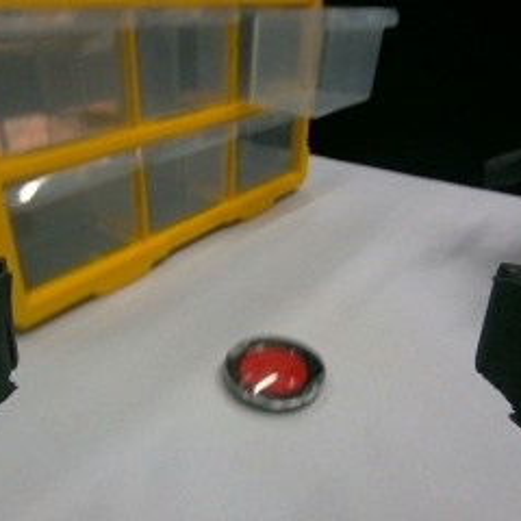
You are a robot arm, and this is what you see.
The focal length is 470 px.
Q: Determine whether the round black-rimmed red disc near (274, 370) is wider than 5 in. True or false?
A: false
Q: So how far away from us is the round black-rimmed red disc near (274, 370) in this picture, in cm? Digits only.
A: 28.7
